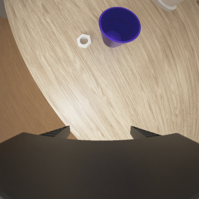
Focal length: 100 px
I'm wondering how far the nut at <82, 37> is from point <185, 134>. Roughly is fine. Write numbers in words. fifty-seven centimetres
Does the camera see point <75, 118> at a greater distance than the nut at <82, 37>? yes
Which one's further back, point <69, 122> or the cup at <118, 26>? point <69, 122>
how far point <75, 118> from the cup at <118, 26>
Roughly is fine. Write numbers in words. twenty-eight centimetres
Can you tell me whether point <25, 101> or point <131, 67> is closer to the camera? point <131, 67>
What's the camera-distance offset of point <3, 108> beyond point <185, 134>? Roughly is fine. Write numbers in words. seventy-four centimetres
